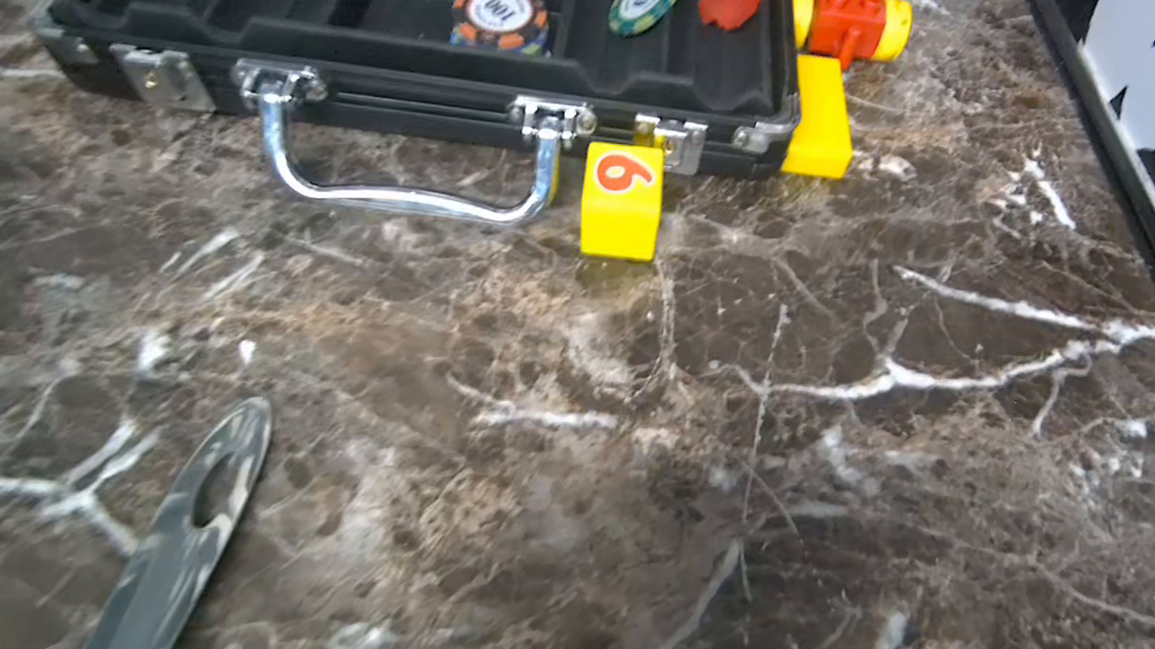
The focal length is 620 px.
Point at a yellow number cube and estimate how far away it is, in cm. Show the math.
Position in the image: (620, 199)
Opposite edges: (581, 191), (662, 200)
Size in the image = √((662 − 581)² + (200 − 191)²) = 81 px
Physical size ≈ 2.8 cm
Distance from the camera = focal length × physical size / size in the image = 620 × 2.8 / 81 = 21.4 cm
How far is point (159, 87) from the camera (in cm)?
22.5
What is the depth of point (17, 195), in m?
0.22
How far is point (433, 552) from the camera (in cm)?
18.5
